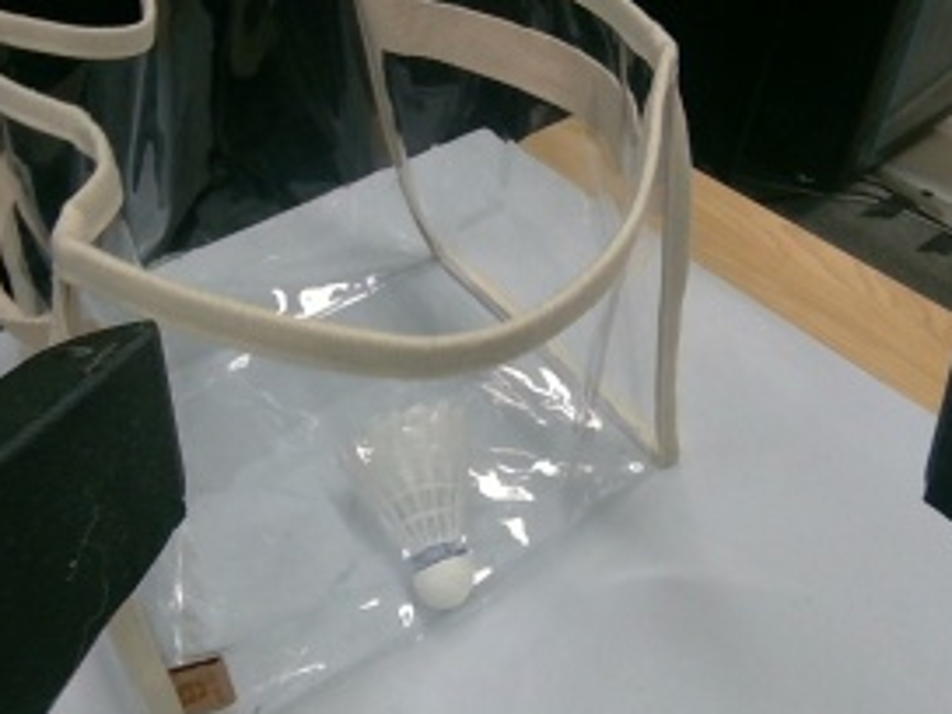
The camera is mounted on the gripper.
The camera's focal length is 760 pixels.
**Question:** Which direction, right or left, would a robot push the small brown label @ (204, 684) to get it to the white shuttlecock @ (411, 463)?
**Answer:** right

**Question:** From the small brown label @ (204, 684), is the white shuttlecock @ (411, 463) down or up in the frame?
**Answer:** up

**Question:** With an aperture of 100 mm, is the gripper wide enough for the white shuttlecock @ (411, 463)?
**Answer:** yes

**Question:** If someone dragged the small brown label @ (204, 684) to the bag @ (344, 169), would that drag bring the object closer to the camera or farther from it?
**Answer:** farther

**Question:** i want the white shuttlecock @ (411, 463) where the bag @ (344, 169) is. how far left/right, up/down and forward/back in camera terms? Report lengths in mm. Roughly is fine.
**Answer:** left 62; up 180; forward 142

